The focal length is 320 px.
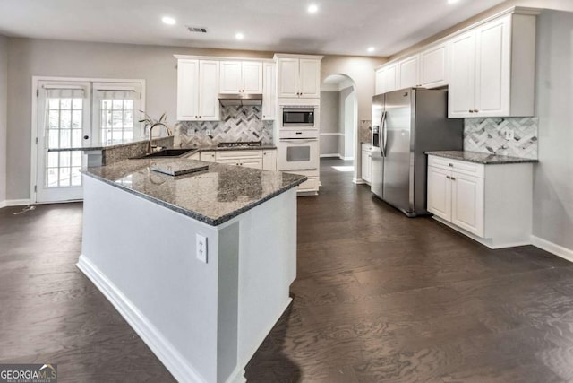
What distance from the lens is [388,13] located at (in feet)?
13.4

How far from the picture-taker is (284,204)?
2.06 metres

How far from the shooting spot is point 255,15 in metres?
4.17

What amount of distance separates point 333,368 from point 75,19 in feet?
16.8

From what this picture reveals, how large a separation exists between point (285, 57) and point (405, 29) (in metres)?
1.92

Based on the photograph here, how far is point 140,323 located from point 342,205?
12.1 ft

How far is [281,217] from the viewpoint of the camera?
204 cm

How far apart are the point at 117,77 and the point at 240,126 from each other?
2.19 m

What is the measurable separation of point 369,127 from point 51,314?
19.7 ft

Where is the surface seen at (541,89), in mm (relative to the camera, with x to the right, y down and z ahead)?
(2581, -1034, 3268)

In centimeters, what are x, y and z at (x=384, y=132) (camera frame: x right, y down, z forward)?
(153, -92, 502)

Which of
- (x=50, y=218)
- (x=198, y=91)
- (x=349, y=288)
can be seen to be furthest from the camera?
(x=198, y=91)

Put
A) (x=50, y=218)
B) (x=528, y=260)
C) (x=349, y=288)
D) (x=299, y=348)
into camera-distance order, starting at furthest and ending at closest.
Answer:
1. (x=50, y=218)
2. (x=528, y=260)
3. (x=349, y=288)
4. (x=299, y=348)

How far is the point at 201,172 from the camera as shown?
2443 millimetres

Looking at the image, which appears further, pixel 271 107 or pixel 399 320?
pixel 271 107

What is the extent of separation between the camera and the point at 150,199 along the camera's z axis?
5.36 feet

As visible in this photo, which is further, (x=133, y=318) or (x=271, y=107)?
(x=271, y=107)

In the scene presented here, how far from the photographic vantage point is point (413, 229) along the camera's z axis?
3.98 metres

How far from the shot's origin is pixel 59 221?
4.31 metres

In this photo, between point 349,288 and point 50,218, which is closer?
point 349,288

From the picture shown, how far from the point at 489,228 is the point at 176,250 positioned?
319 centimetres

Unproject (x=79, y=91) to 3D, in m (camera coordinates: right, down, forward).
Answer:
(-3.42, -1.64, 5.32)

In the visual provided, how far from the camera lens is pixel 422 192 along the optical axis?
4.46 m
